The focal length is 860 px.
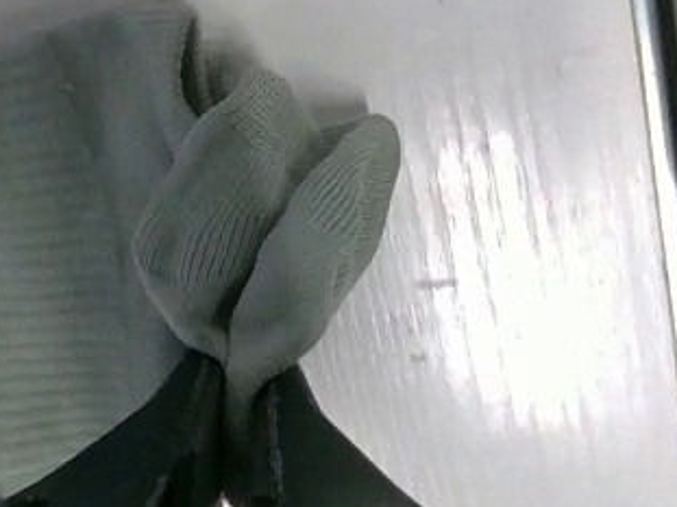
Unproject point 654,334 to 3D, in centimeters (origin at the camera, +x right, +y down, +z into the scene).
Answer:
(6.1, 1.6, 16.8)

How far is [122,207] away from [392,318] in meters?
0.054

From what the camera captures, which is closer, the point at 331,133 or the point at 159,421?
the point at 159,421

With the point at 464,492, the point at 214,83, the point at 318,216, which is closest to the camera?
the point at 318,216

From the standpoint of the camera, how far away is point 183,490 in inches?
3.17

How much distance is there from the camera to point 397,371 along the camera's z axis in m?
0.165

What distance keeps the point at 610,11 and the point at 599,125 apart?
20 millimetres

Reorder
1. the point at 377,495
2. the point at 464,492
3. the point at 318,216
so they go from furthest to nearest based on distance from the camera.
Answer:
the point at 464,492
the point at 318,216
the point at 377,495

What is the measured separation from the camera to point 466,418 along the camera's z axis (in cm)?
16.8

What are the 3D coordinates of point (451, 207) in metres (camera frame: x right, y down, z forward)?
(0.021, -0.008, 0.159)

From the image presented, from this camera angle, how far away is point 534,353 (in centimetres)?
16.7

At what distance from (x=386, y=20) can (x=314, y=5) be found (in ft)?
0.042

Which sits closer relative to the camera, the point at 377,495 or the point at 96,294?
the point at 377,495

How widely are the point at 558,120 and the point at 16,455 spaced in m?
0.118

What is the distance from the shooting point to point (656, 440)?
0.568 feet

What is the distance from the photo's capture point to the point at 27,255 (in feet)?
0.490

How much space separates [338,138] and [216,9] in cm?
3.3

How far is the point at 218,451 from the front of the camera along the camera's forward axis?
0.333 ft

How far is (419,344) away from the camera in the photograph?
0.164 metres

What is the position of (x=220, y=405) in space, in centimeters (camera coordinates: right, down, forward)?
(-1.5, 2.0, 11.0)

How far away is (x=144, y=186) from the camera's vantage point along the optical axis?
14.6 centimetres

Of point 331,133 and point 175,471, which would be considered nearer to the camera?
point 175,471
